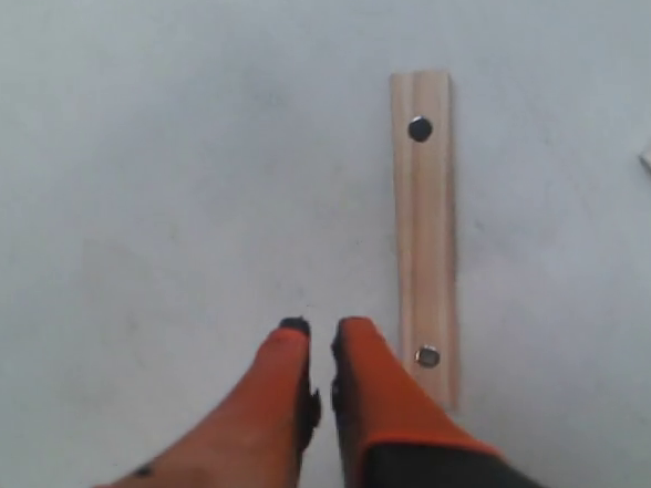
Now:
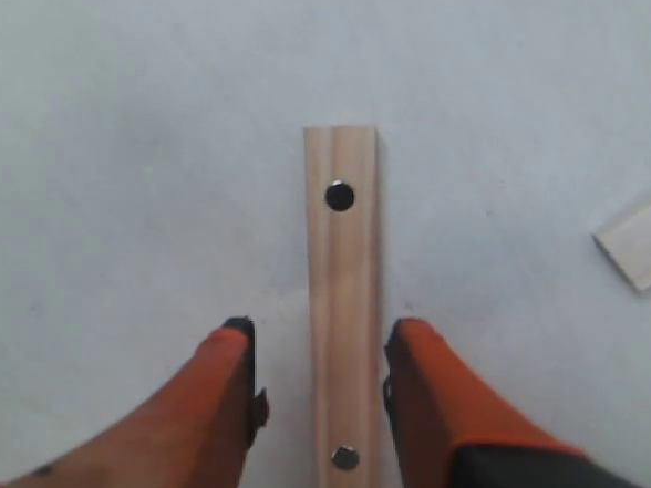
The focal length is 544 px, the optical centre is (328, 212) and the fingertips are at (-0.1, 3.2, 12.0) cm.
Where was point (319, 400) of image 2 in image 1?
[404, 307]
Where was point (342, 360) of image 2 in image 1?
[423, 272]
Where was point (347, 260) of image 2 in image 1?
[426, 183]
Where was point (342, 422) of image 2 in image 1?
[424, 326]
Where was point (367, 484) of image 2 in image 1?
[446, 376]
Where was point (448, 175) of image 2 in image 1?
[510, 109]
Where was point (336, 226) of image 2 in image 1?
[417, 154]
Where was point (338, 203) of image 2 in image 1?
[418, 135]
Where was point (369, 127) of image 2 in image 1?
[443, 71]
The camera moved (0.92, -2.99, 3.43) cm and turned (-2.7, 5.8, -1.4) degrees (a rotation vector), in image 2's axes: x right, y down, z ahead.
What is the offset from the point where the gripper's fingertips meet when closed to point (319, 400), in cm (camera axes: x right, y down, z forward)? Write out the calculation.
In image 1: (404, 307)
Lens distortion: small
With the camera's turn undone = (404, 307) rotated by (2.7, -5.8, 1.4) degrees = (346, 281)
Shift in y = 281 − 400 = -119 px
Pixels from centre = 281 − 212 = 69 px
Depth = (focal length × move down − pixels from centre × move ahead) ÷ shift = (544 × (-2.99) − 69 × 3.43) ÷ (-119) = (-1626.56 − 236.67) ÷ (-119) = -1863.23 ÷ (-119) = 15.7 cm
Right of the camera = (x − centre x) × depth ÷ focal length = (319 − 328) × 15.7 ÷ 544 = -0.3 cm
Down from the camera = (y − centre y) × depth ÷ focal length = (400 − 212) × 15.7 ÷ 544 = 5.4 cm
Offset = (right, down, depth) − fingertips = (-0.3, 5.4, 15.7) − (-0.1, 3.2, 12.0) = (-0.2, 2.2, 3.7) cm
Between the fingers? no
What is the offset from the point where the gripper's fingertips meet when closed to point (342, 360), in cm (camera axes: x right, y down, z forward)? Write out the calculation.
In image 1: (423, 272)
Lens distortion: small
With the camera's turn undone = (423, 272) rotated by (2.7, -5.8, 1.4) degrees = (366, 247)
Shift in y = 247 − 360 = -113 px
Pixels from centre = 247 − 212 = 35 px
Depth = (focal length × move down − pixels from centre × move ahead) ÷ shift = (544 × (-2.99) − 35 × 3.43) ÷ (-113) = (-1626.56 − 120.05) ÷ (-113) = -1746.61 ÷ (-113) = 15.5 cm
Right of the camera = (x − centre x) × depth ÷ focal length = (342 − 328) × 15.5 ÷ 544 = 0.4 cm
Down from the camera = (y − centre y) × depth ÷ focal length = (360 − 212) × 15.5 ÷ 544 = 4.2 cm
Offset = (right, down, depth) − fingertips = (0.4, 4.2, 15.5) − (-0.1, 3.2, 12.0) = (0.5, 1.0, 3.5) cm
Between the fingers? no
